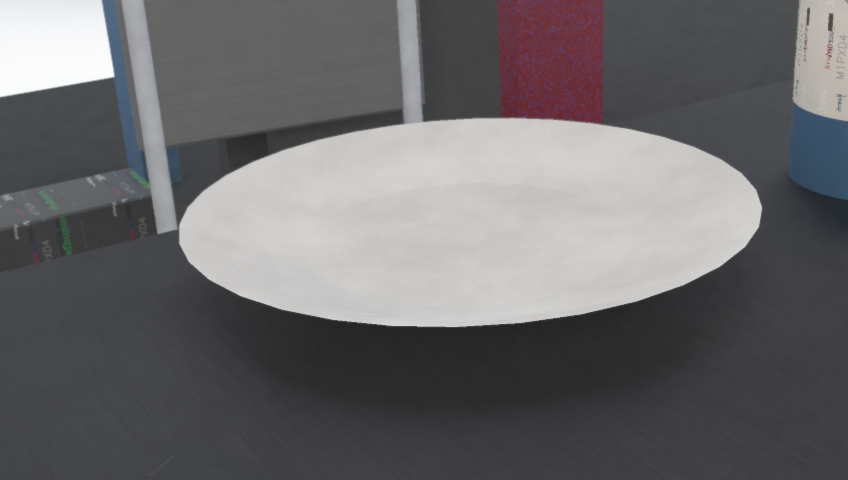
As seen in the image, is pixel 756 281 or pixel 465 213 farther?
pixel 465 213

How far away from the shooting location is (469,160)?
62.1 centimetres

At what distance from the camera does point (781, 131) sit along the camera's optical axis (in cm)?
67.0

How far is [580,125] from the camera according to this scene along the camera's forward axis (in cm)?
62.6

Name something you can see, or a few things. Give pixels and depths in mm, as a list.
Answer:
- plate (470, 222): 552 mm

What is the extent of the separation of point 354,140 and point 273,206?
8.4 centimetres

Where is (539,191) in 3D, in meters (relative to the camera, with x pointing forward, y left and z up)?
(0.587, -0.060, 0.025)

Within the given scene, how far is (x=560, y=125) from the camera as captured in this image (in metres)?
0.631

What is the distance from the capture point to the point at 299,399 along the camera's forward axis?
0.411 metres

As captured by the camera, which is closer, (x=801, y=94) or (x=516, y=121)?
(x=801, y=94)

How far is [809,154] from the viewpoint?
0.573m

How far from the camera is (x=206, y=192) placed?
0.556 metres

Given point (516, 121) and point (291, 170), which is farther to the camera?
point (516, 121)

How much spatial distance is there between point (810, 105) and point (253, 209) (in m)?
0.281

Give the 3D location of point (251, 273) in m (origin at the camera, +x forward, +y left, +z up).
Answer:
(0.481, 0.073, -0.014)

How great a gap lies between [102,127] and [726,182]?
357.4 cm

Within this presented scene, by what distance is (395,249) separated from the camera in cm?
52.5

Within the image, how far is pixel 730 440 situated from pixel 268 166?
307mm
